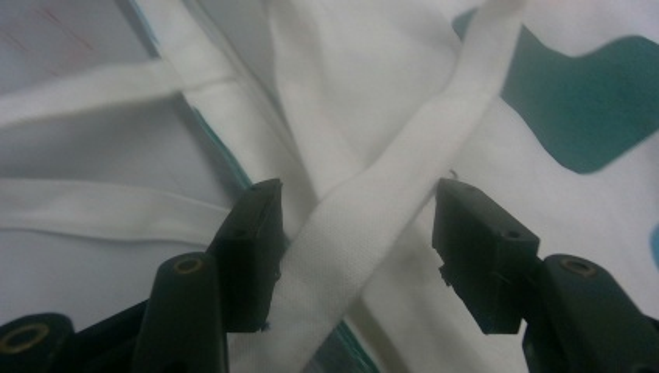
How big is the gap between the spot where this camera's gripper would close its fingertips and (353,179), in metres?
0.014

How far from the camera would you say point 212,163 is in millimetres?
159

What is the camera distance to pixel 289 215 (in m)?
0.138

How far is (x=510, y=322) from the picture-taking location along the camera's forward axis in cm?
7.2

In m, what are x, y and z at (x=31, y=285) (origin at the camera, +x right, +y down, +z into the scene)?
(-0.125, 0.042, 0.141)

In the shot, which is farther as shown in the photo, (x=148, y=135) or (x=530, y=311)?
(x=148, y=135)

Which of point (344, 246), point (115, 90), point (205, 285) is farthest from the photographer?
point (115, 90)

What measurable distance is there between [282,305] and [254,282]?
0.086 feet

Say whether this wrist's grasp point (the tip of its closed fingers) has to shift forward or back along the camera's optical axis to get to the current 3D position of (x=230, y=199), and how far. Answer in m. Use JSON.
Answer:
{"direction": "forward", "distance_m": 0.039}

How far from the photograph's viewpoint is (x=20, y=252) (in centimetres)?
14.5

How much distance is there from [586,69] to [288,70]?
15.7 centimetres

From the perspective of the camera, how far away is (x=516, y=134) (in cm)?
16.4

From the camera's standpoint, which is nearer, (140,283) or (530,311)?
(530,311)

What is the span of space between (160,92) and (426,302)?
0.154 m

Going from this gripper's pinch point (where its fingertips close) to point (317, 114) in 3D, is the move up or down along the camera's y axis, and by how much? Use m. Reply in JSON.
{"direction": "up", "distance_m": 0.040}

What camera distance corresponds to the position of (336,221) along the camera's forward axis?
10.5 centimetres

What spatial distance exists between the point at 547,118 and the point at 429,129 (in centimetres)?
6.7

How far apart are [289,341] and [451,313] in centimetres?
5.9

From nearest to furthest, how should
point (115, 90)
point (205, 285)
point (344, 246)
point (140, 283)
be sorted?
point (205, 285)
point (344, 246)
point (140, 283)
point (115, 90)

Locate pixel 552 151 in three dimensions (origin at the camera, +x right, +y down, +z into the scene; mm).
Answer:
(108, -17, 162)

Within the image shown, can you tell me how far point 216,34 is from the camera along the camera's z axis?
0.578 ft

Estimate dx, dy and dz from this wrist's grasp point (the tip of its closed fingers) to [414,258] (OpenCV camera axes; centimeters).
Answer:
(2.4, 2.1, 1.6)

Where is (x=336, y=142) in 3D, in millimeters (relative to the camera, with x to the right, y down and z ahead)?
(3, -19, 151)

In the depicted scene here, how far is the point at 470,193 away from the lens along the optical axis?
0.298 ft

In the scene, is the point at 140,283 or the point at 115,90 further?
the point at 115,90

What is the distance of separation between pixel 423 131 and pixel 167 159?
119 mm

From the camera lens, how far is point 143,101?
6.52 inches
